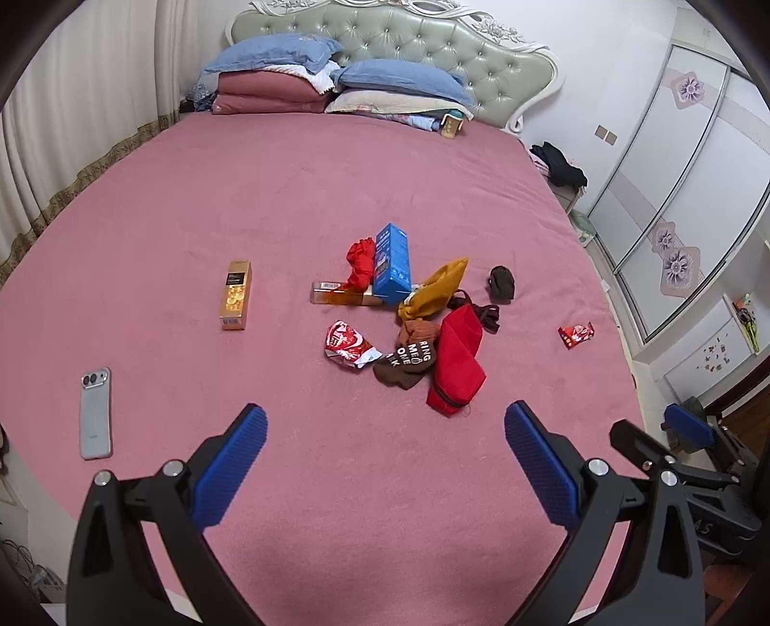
In reality, the red snack wrapper at x=349, y=348 is 7.3 centimeters wide.
The width across the blue box at x=391, y=285 works out to 5.8 centimeters.
The range from the camera to the small orange box at x=234, y=307 is 40.3 centimeters.
A straight line from the red snack wrapper at x=349, y=348 to the small orange box at x=234, y=307 would be 18.6 centimeters long.
